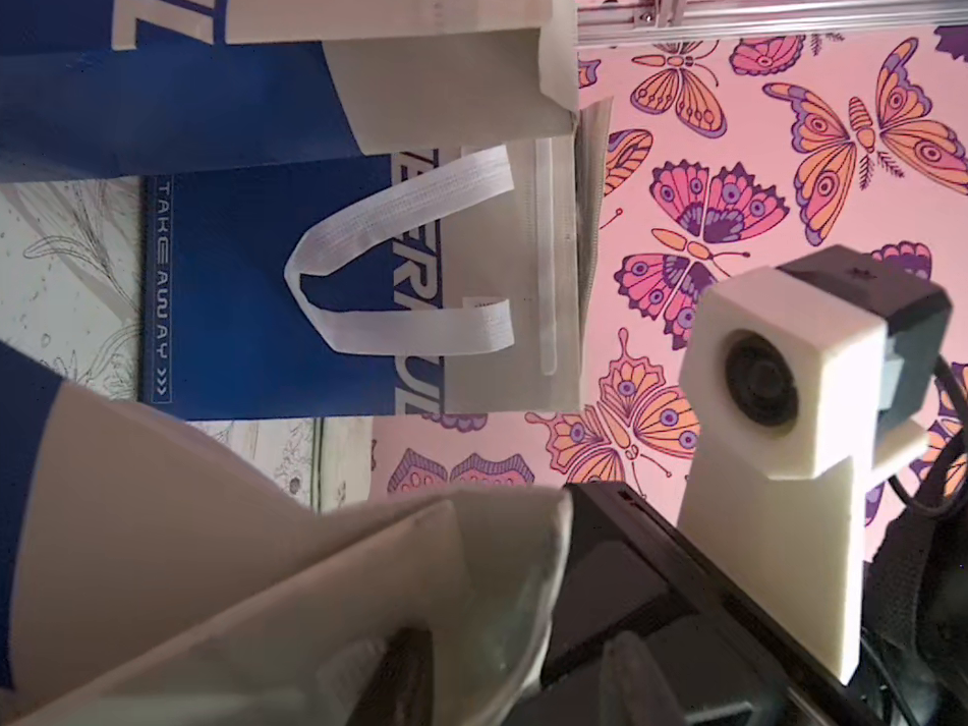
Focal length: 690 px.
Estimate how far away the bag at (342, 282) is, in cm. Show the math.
Physical span ≈ 26.8 cm
Opposite edges: (145, 292), (578, 272)
Span in pixels = √((578 - 145)² + (292 - 272)²) = 433 px
Distance = focal length · physical span / span in pixels = 690 · 26.8 / 433 = 42.7 cm
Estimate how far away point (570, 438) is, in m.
0.820
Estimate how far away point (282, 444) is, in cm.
61.0
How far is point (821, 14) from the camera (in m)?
0.843
